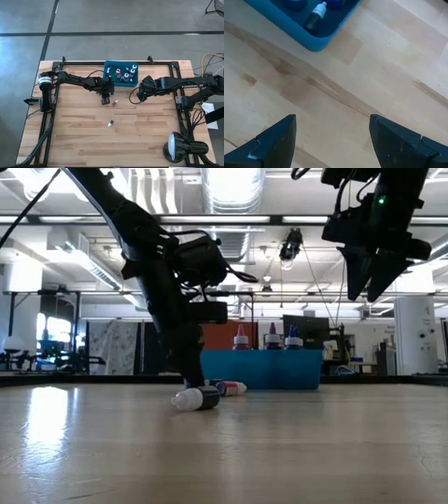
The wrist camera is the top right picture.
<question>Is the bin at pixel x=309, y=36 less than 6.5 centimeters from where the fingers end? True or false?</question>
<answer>False</answer>
